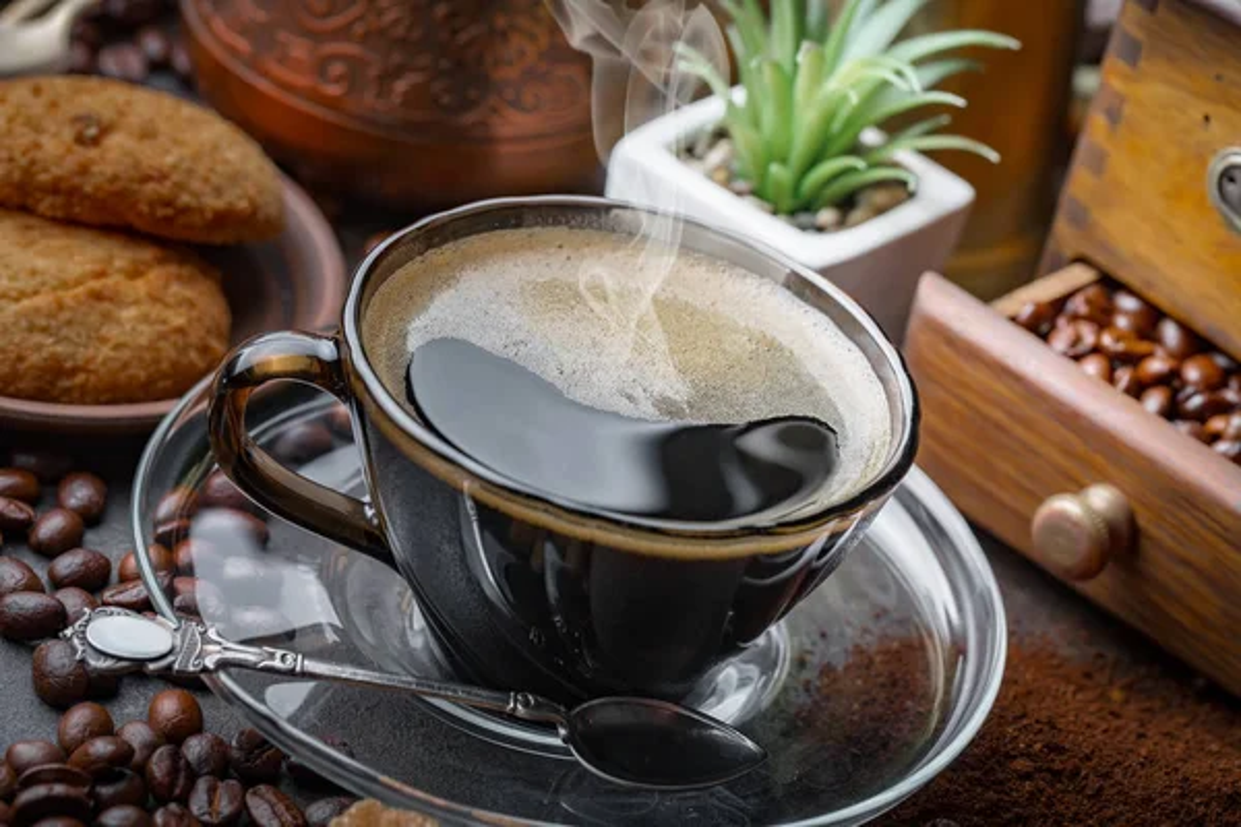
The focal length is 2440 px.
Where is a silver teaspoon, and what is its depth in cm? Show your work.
Location: (584, 730)
Endpoints: (69, 631), (758, 761)
Span in pixels = √((758 - 69)² + (761 - 631)²) = 701 px
Physical span ≈ 11.2 cm
Depth = focal length · physical span / span in pixels = 2440 · 11.2 / 701 = 39.0 cm
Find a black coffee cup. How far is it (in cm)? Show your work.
Location: (534, 544)
Endpoints: (212, 420), (832, 569)
Span in pixels = √((832 - 212)² + (569 - 420)²) = 638 px
Physical span ≈ 9.9 cm
Depth = focal length · physical span / span in pixels = 2440 · 9.9 / 638 = 37.9 cm
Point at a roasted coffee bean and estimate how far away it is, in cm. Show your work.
Location: (230, 528)
Endpoints: (195, 524), (269, 532)
Span in pixels = √((269 - 195)² + (532 - 524)²) = 74 px
Physical span ≈ 1.3 cm
Depth = focal length · physical span / span in pixels = 2440 · 1.3 / 74 = 42.9 cm
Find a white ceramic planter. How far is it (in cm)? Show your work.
Location: (832, 255)
Endpoints: (613, 156), (944, 259)
Span in pixels = √((944 - 613)² + (259 - 156)²) = 347 px
Physical span ≈ 7.2 cm
Depth = focal length · physical span / span in pixels = 2440 · 7.2 / 347 = 50.6 cm
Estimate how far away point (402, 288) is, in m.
0.402
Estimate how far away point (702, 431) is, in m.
0.389
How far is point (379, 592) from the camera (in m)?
0.420
